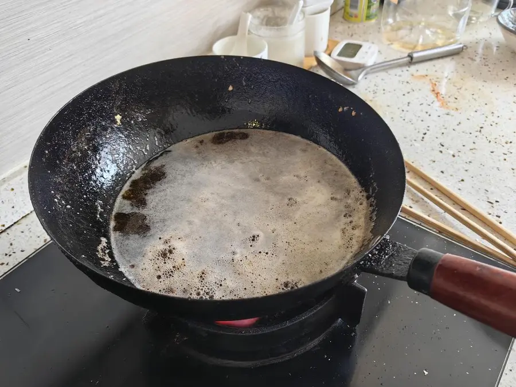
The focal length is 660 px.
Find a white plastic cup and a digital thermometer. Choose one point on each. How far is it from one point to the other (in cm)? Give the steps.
White plastic cup: pixel (251, 46), depth ≈ 80.2 cm
Digital thermometer: pixel (355, 54), depth ≈ 85.0 cm
Offset in the image plane ≈ 13.3 cm
Depth offset = 85.0 - 80.2 = 4.8 cm
Distance = sqrt(offset in the image plane^2 + depth offset^2) = sqrt(13.3^2 + 4.8^2) = 14.1 cm
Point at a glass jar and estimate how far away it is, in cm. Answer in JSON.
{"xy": [280, 33], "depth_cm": 80.1}
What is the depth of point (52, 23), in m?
0.65
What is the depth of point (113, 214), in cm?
65.1
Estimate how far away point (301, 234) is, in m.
0.62
